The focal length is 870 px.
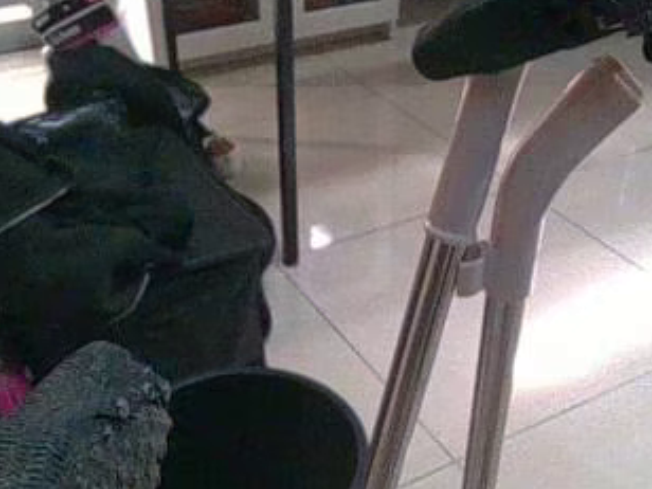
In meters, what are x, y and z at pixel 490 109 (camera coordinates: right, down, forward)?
(0.063, -0.051, 0.330)

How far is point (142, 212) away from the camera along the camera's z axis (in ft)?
3.67

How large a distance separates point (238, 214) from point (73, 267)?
10.77 inches

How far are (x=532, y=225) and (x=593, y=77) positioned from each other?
0.220ft

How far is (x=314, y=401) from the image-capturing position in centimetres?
90.2

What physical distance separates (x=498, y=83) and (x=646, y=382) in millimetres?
1035

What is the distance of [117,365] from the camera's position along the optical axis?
0.09 m

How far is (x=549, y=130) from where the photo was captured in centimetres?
34.4

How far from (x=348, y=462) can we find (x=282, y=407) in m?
0.10

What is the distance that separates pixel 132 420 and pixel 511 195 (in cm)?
29.3

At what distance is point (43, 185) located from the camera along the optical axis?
42.49 inches

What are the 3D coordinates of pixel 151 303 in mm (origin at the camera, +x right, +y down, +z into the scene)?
(-215, 74, 1083)

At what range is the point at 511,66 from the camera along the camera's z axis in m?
0.30

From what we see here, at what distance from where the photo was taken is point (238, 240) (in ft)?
3.81

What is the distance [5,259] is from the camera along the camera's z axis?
3.320 feet

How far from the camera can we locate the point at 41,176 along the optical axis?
1.09 meters

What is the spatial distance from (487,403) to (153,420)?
1.150 feet

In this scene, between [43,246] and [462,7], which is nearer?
[462,7]

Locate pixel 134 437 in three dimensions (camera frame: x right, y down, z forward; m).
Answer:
(-0.019, 0.020, 0.088)
